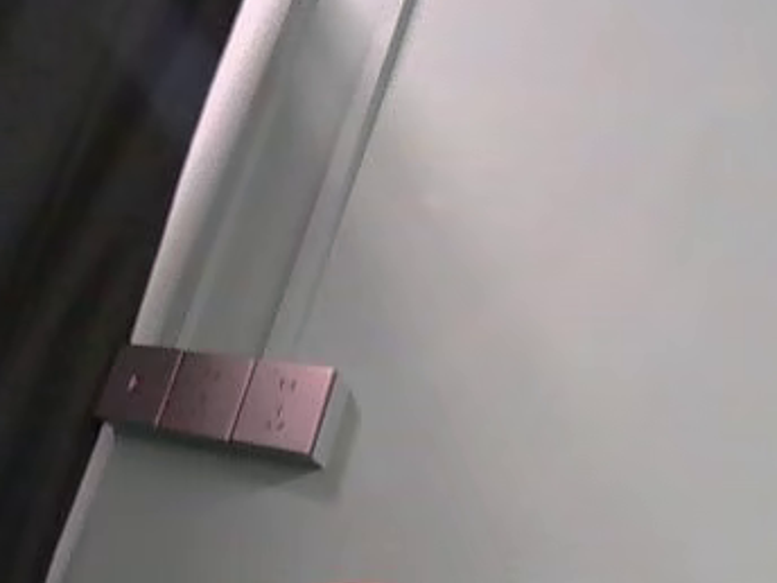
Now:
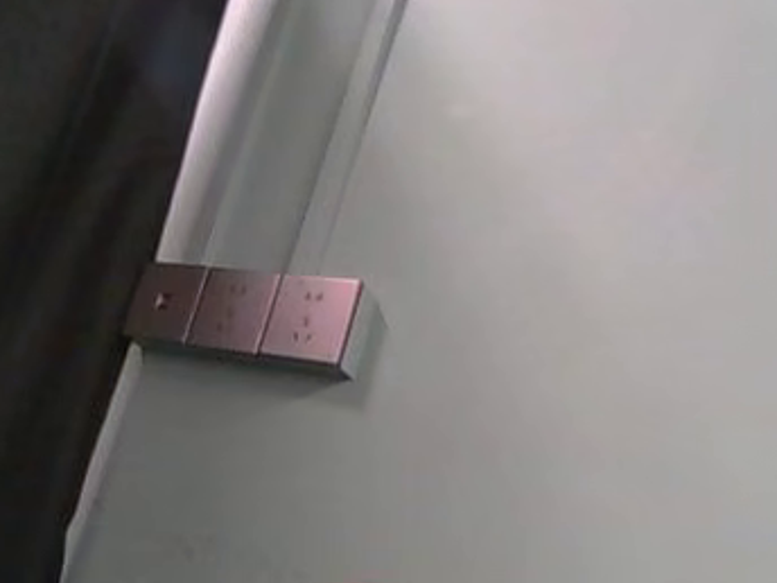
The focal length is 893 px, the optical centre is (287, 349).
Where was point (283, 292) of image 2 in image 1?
[256, 378]
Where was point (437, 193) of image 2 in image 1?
[412, 283]
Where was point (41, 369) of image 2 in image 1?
[10, 449]
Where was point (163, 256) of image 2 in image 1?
[138, 339]
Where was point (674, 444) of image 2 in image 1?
[644, 548]
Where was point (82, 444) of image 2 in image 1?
[48, 526]
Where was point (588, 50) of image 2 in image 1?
[563, 148]
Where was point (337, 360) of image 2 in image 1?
[309, 450]
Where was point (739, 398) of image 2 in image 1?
[710, 504]
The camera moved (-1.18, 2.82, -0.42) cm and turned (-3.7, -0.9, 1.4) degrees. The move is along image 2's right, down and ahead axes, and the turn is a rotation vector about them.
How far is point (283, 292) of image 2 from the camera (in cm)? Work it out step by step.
In image 1: (256, 378)
Lens distortion: small
Without the rotation = (256, 378) rotated by (3.7, 0.9, -1.4) degrees = (270, 321)
Disparity in y = 321 − 292 = 29 px
Pixels from centre = 321 − 349 = -28 px
Depth = (focal length × move down − pixels from centre × move ahead) / disparity = (893 × 2.82 − (-28) × (-0.42)) / 29 = (2518.26 − 11.76) / 29 = 2506.5 / 29 = 86.4 cm
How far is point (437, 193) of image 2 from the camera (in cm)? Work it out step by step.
In image 1: (412, 283)
Lens distortion: small
Without the rotation = (412, 283) rotated by (3.7, 0.9, -1.4) degrees = (425, 221)
Disparity in y = 221 − 193 = 28 px
Pixels from centre = 221 − 349 = -128 px
Depth = (focal length × move down − pixels from centre × move ahead) / disparity = (893 × 2.82 − (-128) × (-0.42)) / 28 = (2518.26 − 53.76) / 28 = 2464.5 / 28 = 88.0 cm
